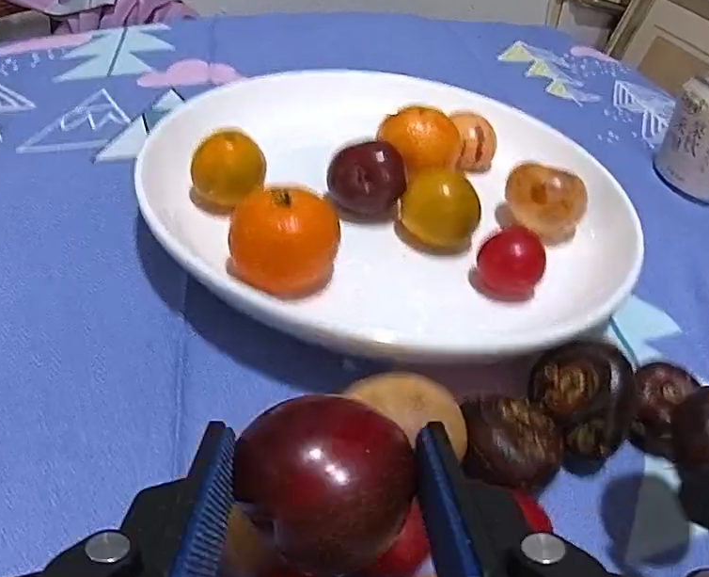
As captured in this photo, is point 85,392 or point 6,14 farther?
point 6,14

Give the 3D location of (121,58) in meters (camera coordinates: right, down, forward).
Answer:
(-0.201, -0.202, 0.449)

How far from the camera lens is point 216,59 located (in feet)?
1.508

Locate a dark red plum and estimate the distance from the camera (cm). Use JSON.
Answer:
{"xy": [325, 484], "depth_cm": 10.8}

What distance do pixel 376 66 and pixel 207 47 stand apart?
0.152 m

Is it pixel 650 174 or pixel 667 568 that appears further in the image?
pixel 650 174

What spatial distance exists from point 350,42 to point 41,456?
0.465 metres

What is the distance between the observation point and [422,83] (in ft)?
1.247

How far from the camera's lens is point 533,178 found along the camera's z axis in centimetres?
28.0

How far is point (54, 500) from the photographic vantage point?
165mm

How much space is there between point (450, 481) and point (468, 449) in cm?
8.6

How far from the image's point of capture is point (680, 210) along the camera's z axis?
0.373m

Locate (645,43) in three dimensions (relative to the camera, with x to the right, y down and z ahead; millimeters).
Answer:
(785, -652, 1312)

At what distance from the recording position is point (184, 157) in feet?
0.964

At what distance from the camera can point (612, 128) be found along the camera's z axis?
0.465 meters

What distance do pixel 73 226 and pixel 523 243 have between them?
0.221m

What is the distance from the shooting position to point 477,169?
13.48 inches

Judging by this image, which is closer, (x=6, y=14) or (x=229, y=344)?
(x=229, y=344)
